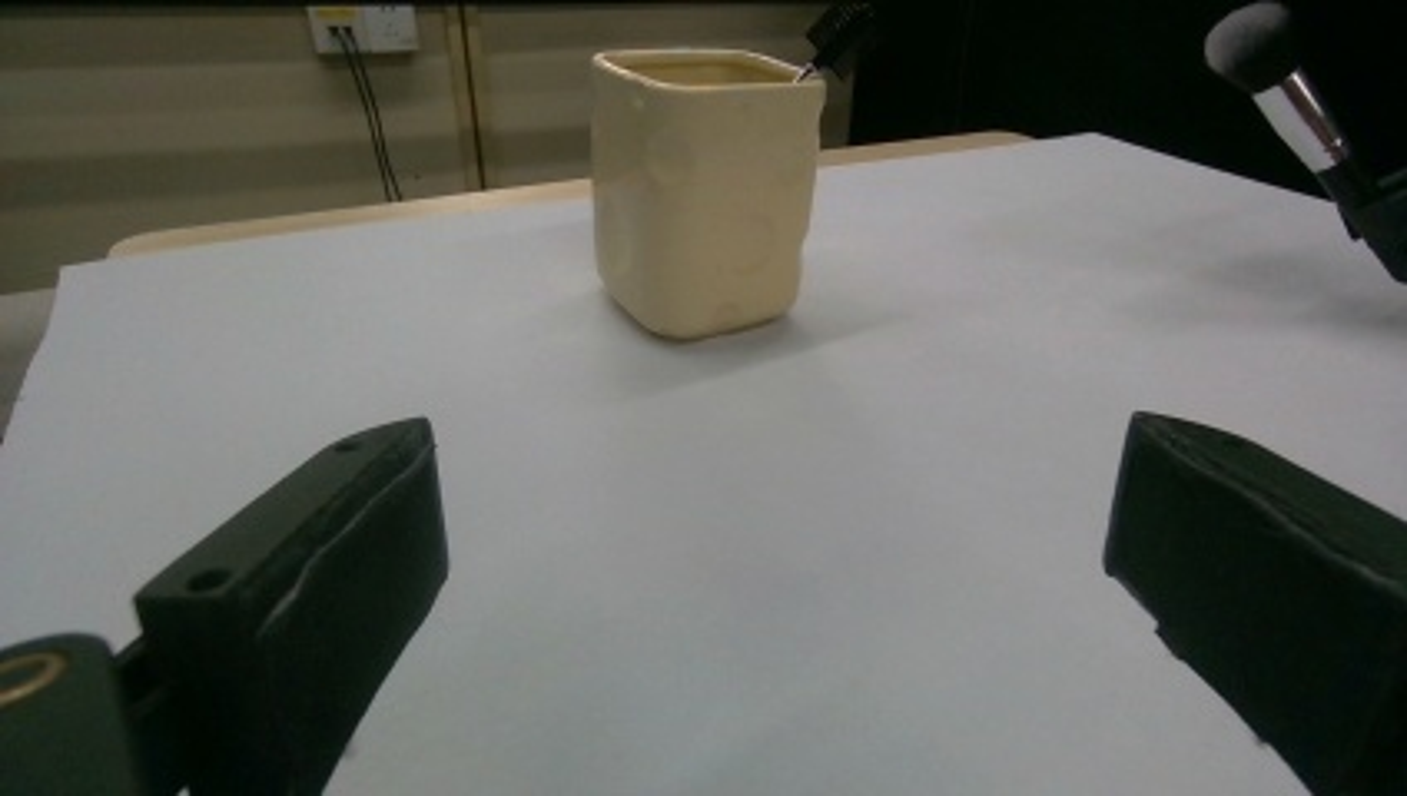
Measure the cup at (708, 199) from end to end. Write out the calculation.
Actual size ≈ 13.4 cm
Opposite edges: (708, 51), (708, 336)
Apparent size = 336 − 51 = 285 px
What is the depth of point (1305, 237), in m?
0.483
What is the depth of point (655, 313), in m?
0.313
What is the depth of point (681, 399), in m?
0.289
